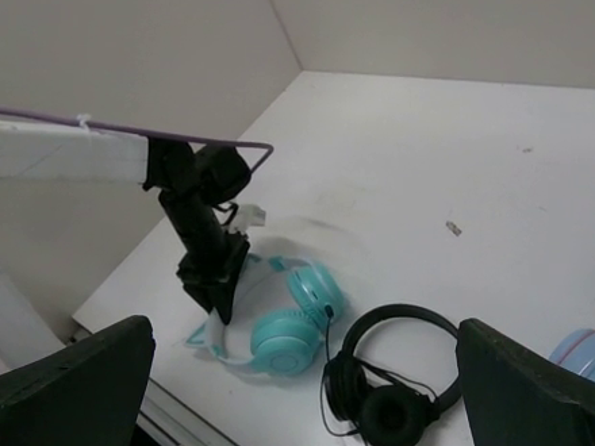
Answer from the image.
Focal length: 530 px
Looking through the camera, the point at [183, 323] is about 0.801 m away.
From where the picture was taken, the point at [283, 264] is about 0.781 m away.
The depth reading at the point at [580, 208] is 0.641 m.
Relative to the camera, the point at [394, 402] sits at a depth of 0.523 m.
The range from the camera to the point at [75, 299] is 0.924 m.
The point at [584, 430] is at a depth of 0.073 m.
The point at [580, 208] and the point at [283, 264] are 0.405 m apart.
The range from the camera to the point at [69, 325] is 0.926 m.
